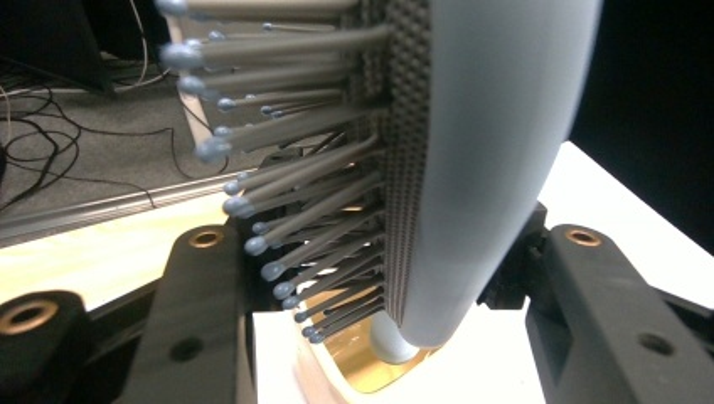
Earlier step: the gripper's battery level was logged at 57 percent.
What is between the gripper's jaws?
A hairbrush
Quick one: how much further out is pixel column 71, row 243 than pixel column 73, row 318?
Something like 28 cm.
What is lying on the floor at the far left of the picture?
Black cables
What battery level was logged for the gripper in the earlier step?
The gripper's battery level was logged at 57 percent.
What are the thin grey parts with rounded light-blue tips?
Brush bristles
